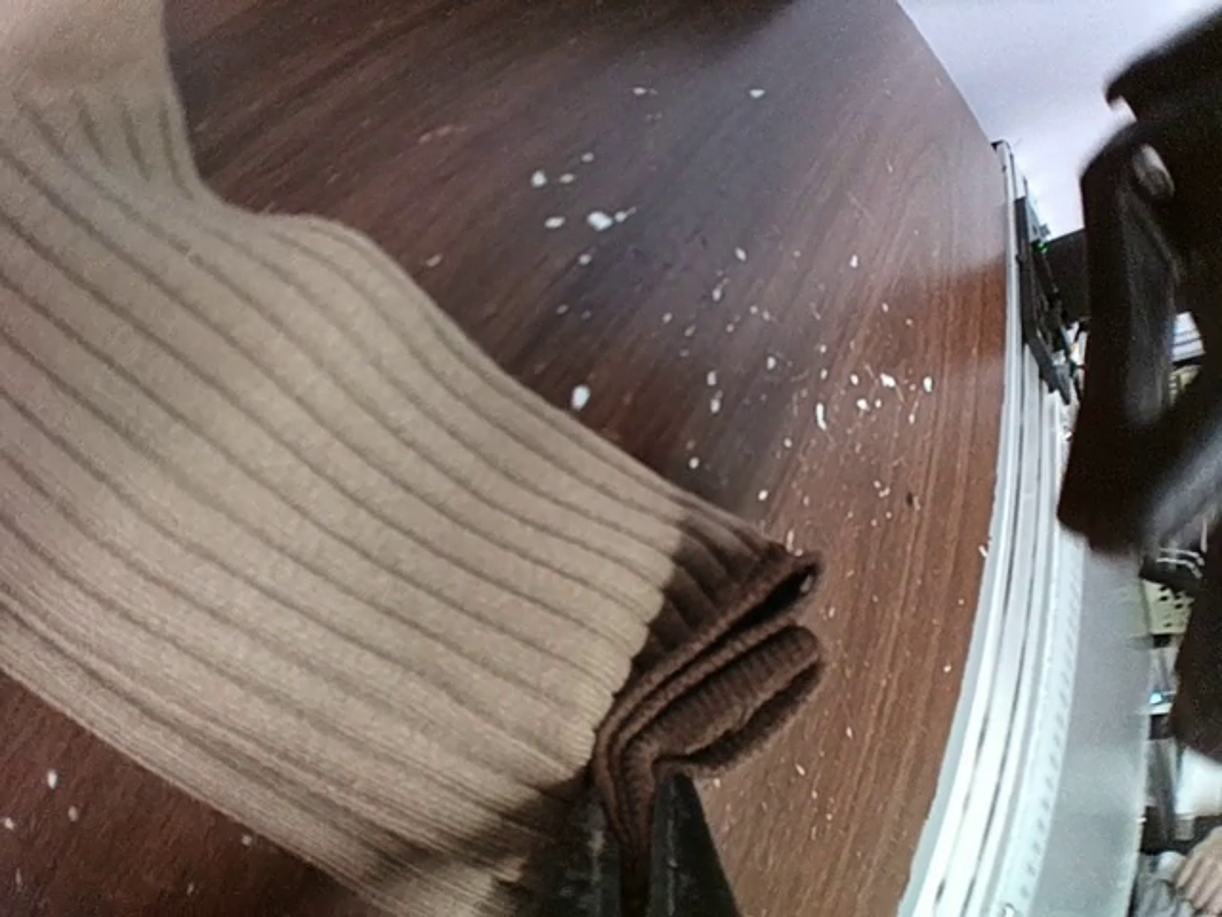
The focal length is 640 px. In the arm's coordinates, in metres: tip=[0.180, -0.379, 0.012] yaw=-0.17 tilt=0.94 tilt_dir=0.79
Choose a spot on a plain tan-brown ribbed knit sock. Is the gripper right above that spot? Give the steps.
Plain tan-brown ribbed knit sock: pixel (319, 568)
Going straight down, the gripper lands at: (605, 796)
Gap right in the image ≈ -0.050 m
Gap up in the image ≈ 0.033 m
Image right, in the arm's axes = (cos(yaw), sin(yaw)) = (cos(-0.17), sin(-0.17)) = (0.986, -0.169)
Image up, in the arm's axes = (-sin(yaw), cos(yaw)) = (0.169, 0.986)
Move = gap right * image right + gap up * image up = -0.050 * (0.986, -0.169) + 0.033 * (0.169, 0.986) = (-0.044, 0.041) m
Goal = tip + move = (0.180, -0.379) + (-0.044, 0.041) = (0.136, -0.338) m
Length of the move = sqrt((-0.044)^2 + 0.041^2) = 0.060 m
Lined up (within 0.02 m)? 0.060 >= 0.02, so no
